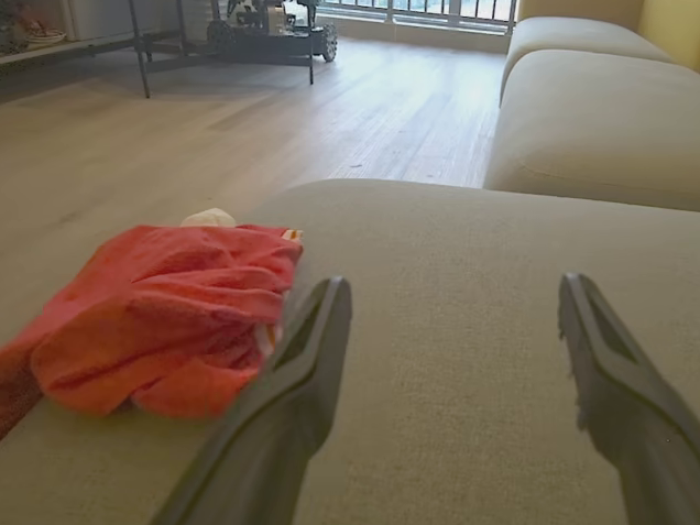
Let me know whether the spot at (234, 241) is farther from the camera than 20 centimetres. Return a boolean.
true
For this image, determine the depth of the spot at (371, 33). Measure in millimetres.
3909 millimetres
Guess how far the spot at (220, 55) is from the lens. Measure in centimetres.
292.6 centimetres
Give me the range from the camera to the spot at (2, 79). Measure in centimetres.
249.0 centimetres
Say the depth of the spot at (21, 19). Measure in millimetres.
2287 millimetres
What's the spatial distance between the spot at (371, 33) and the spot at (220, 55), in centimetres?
141.1 centimetres
